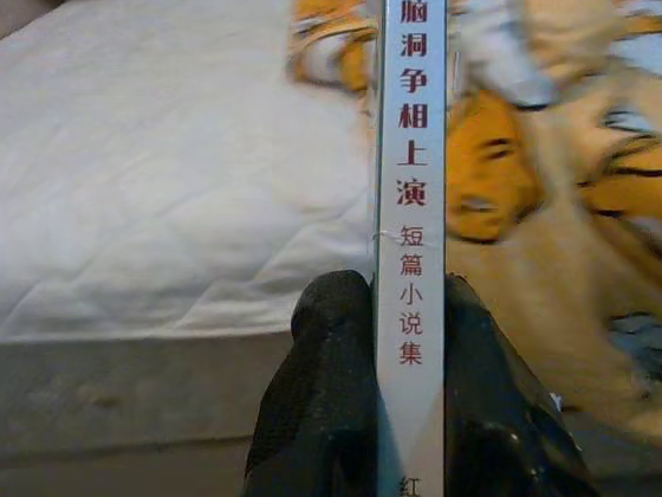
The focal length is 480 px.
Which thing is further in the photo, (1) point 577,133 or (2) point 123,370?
(2) point 123,370

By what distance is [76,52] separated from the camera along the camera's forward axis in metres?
1.006

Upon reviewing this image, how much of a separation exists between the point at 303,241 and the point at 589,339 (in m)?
0.286

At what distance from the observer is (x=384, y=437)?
6.7 centimetres

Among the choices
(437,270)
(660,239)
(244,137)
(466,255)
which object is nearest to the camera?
(437,270)

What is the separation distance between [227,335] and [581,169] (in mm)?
369

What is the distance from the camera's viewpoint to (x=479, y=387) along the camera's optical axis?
62mm

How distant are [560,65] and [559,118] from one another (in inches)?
2.21

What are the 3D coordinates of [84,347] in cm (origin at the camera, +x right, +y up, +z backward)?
(-26.3, -10.6, -52.6)

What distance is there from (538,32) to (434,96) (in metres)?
0.441

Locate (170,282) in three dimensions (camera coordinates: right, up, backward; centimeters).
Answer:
(-16.3, -3.5, -50.3)

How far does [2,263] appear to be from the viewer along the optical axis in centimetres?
53.6

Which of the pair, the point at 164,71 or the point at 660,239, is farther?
the point at 164,71

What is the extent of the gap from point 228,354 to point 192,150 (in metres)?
0.258

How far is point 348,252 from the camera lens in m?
0.487

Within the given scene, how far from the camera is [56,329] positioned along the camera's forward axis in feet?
1.703

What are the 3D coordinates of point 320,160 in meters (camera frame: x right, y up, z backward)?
(-0.011, 0.098, -0.547)

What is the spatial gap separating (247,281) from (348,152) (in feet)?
0.595

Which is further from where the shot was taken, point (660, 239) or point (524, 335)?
point (524, 335)

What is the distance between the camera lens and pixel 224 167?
0.575m

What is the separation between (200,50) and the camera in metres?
0.897

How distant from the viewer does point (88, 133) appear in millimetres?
704

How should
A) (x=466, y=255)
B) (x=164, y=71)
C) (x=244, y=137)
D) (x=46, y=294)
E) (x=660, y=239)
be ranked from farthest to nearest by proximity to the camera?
(x=164, y=71) → (x=244, y=137) → (x=46, y=294) → (x=466, y=255) → (x=660, y=239)
